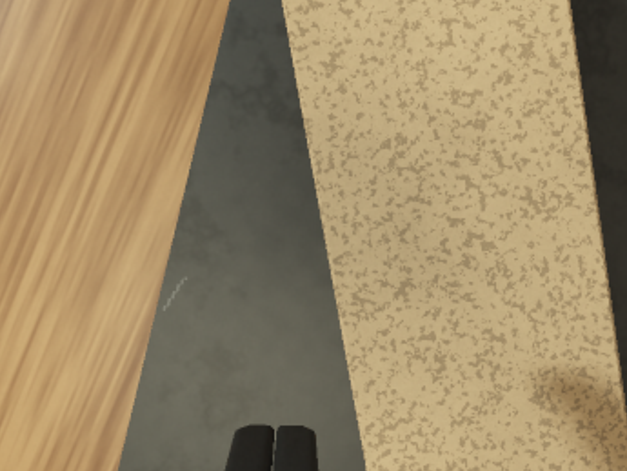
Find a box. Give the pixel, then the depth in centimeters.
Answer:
(467, 260), 21.5 centimeters

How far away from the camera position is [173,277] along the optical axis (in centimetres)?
25.2

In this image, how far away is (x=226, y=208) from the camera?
0.815 feet

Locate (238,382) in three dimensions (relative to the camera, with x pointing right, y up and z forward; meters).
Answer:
(-0.021, -0.041, 0.258)

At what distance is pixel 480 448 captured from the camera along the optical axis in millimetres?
224

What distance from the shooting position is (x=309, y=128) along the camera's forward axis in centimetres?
21.0

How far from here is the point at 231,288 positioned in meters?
0.25

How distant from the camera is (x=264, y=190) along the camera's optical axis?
0.811ft

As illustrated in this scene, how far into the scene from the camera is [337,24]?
20.5 cm

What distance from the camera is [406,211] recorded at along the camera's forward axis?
21.3 centimetres

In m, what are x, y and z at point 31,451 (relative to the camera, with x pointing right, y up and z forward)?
(-0.080, -0.061, 0.263)
